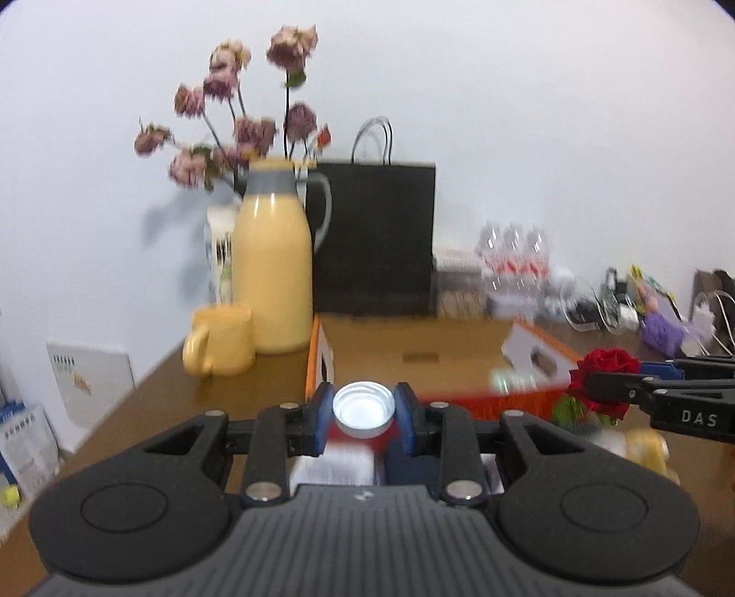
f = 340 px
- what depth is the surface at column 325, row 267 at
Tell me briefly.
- Somewhere near 67.6 centimeters.
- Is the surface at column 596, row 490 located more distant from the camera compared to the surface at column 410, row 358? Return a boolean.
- false
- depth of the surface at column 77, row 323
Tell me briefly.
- Maybe 80.5 centimeters.
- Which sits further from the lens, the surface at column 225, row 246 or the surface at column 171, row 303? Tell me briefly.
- The surface at column 171, row 303 is deeper.
